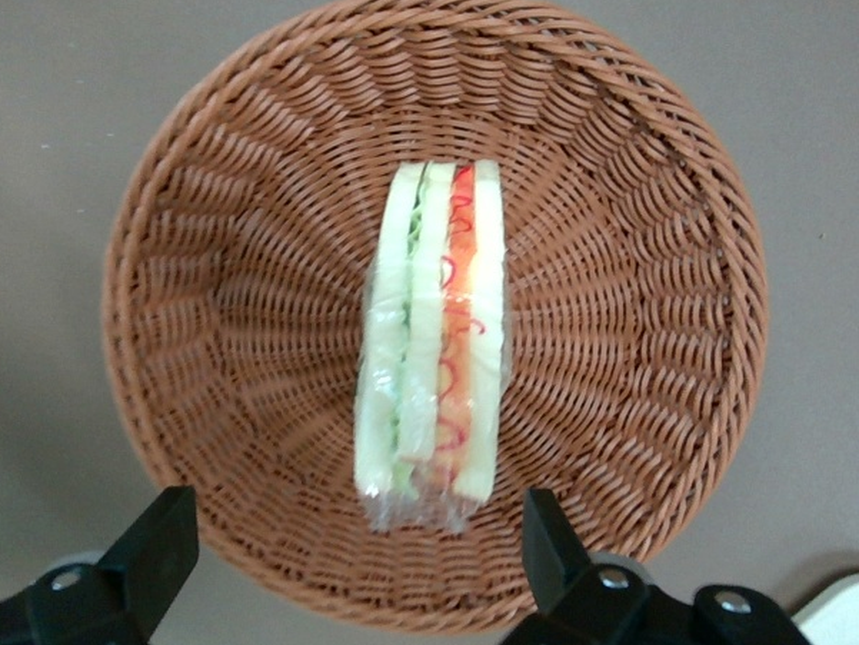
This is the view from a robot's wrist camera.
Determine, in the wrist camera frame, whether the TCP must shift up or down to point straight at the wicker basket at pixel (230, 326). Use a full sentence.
In the camera picture, the vertical way to aim at the wicker basket is up.

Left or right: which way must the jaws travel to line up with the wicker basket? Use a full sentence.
Aligning the TCP with the wicker basket requires a shift to the left.

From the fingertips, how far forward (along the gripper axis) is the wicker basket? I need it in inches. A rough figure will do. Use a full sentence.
The gripper's remaining advance to be level with the wicker basket is 5 inches.

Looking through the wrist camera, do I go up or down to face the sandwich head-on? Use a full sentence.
In the wrist camera frame, the gripper points at the sandwich by going up.

